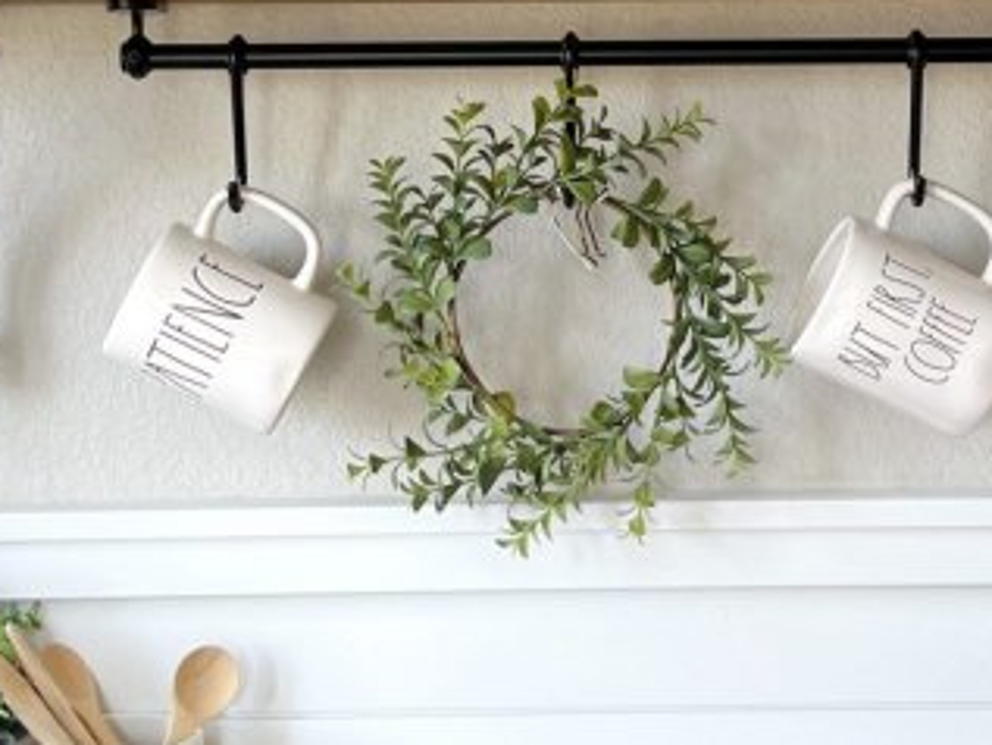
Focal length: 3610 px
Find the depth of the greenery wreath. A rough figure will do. From the lens, the greenery wreath is about 2.1 meters away.
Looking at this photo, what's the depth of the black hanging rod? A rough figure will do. The estimated depth of the black hanging rod from the camera is 2.1 meters.
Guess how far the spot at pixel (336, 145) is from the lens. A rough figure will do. The image puts the spot at pixel (336, 145) at a depth of 2.1 meters.
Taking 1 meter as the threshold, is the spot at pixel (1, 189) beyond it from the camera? Yep
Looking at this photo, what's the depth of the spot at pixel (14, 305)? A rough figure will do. The spot at pixel (14, 305) appears at a camera distance of 2.1 meters.
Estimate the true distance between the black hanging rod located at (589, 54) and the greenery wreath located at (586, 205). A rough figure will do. The vector from the black hanging rod located at (589, 54) to the greenery wreath located at (586, 205) has a length of 0.1 meters.
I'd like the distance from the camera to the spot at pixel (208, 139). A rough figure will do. The distance between the lens and the spot at pixel (208, 139) is 2.1 meters.
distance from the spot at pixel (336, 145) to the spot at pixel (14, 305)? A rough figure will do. Measured point to point, the spot at pixel (336, 145) and the spot at pixel (14, 305) are 0.2 meters apart.
